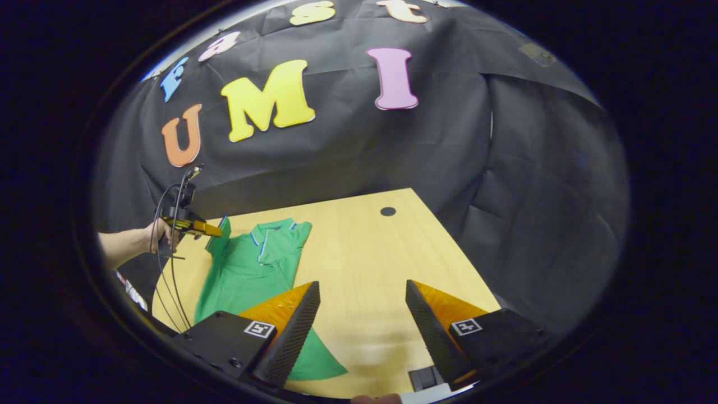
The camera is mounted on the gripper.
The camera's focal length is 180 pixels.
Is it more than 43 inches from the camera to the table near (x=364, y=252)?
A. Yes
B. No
B
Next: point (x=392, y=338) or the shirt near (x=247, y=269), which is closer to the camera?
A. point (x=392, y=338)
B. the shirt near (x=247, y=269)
A
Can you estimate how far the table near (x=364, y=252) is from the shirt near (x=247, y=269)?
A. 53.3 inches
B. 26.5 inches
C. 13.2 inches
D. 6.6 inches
C
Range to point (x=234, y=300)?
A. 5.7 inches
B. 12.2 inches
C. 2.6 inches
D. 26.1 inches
B
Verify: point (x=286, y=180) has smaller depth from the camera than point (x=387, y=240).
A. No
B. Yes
A
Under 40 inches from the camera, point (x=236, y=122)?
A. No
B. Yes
B
